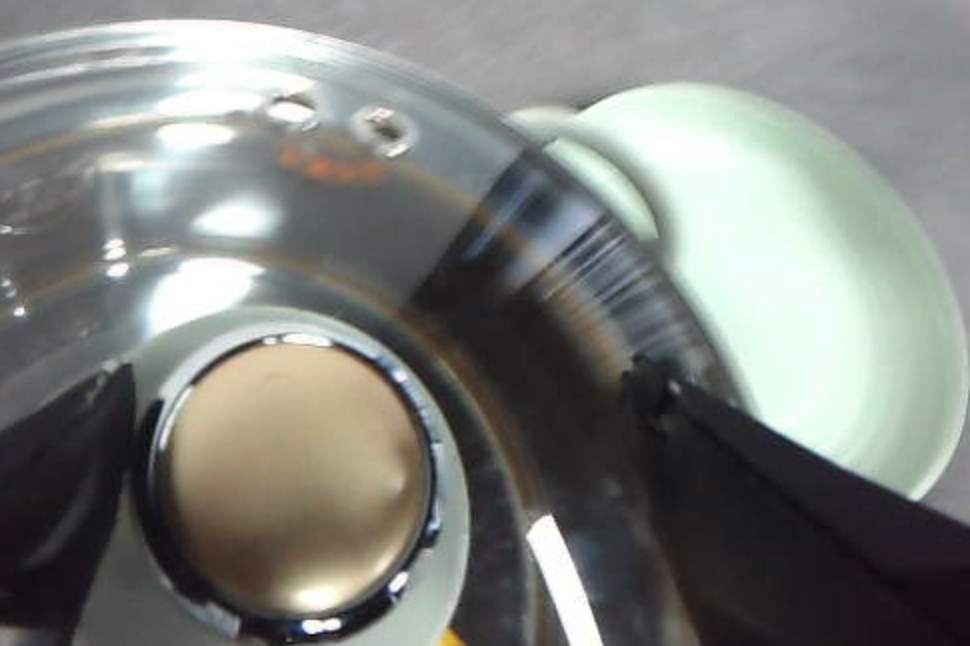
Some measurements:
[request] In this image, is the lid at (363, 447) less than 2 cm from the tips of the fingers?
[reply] yes
